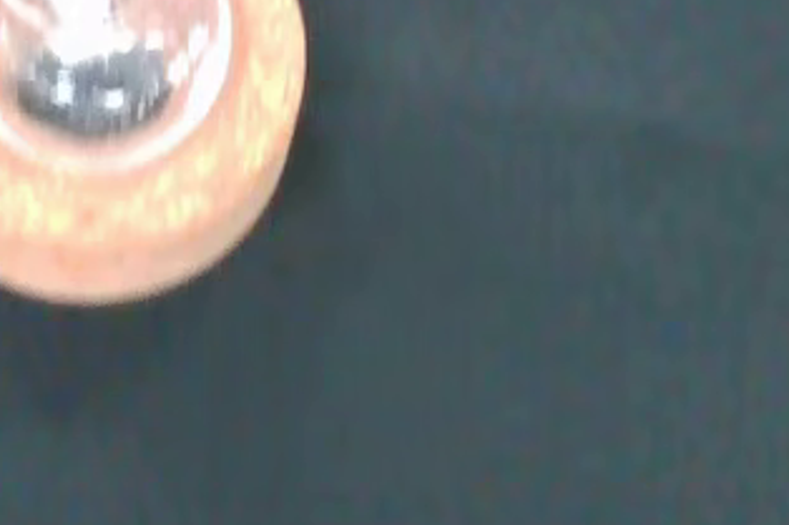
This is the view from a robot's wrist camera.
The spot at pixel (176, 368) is 0.0 centimeters above the table.
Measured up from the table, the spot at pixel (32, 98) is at 3.4 centimeters.
